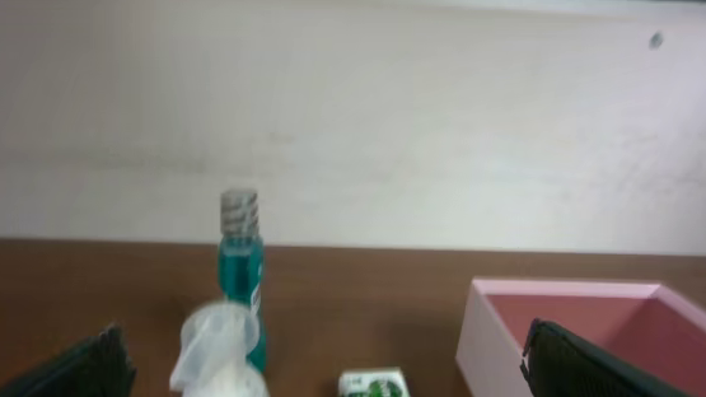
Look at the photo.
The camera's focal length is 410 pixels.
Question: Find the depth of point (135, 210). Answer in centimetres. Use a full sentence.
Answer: Point (135, 210) lies at roughly 62.0 centimetres from the camera.

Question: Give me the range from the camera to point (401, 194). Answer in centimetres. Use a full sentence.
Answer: From the lens, point (401, 194) is about 65.0 centimetres away.

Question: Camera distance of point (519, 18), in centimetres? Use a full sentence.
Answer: From where the picture was taken, point (519, 18) is about 58.2 centimetres away.

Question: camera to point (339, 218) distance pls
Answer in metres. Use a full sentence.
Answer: The camera sees point (339, 218) at a depth of 0.654 metres.

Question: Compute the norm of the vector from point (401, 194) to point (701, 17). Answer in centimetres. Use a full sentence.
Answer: In the real scene, point (401, 194) and point (701, 17) are separated by 48.8 centimetres, point to point.

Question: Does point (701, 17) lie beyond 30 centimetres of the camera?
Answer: yes

